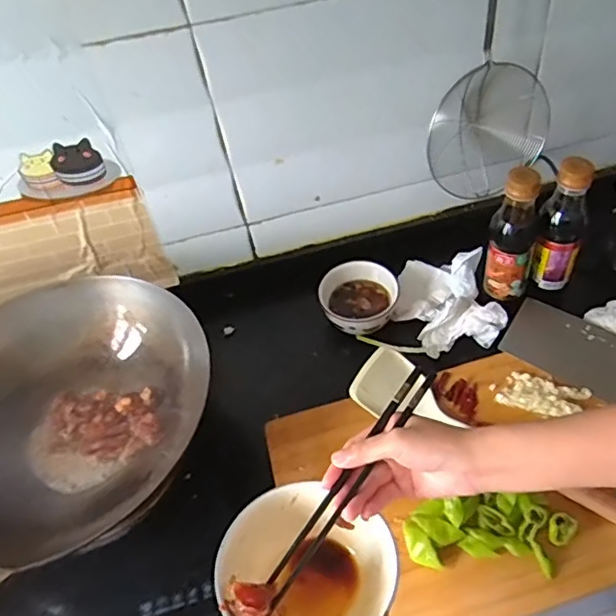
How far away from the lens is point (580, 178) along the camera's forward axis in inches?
27.61

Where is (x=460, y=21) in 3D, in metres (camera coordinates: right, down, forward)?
(0.193, -0.362, 0.687)

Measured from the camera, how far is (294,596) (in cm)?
49.6

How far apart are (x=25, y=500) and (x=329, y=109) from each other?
0.60 m

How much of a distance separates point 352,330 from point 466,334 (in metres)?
0.17

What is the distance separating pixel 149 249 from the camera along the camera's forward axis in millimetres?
891

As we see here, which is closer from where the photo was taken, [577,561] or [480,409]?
[577,561]

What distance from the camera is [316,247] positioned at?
0.95 metres

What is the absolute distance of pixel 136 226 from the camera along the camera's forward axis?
32.97 inches

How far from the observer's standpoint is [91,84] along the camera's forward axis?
0.67 m

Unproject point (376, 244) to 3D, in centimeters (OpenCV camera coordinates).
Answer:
(12.1, -11.2, 97.5)

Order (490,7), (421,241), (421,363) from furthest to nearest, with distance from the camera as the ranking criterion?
(421,241), (421,363), (490,7)

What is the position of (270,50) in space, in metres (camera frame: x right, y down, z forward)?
(-0.046, -0.320, 0.695)

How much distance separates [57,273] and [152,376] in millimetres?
217

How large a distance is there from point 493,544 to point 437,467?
24.4 cm

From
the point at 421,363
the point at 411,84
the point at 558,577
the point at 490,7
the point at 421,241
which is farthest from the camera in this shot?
the point at 421,241

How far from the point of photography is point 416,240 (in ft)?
3.23

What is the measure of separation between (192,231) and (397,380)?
15.28 inches

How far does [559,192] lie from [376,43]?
0.31 metres

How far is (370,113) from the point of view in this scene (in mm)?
800

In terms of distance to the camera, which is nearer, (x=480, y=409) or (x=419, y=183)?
(x=480, y=409)

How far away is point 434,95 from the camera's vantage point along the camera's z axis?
78.1cm

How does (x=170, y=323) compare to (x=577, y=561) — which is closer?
(x=577, y=561)
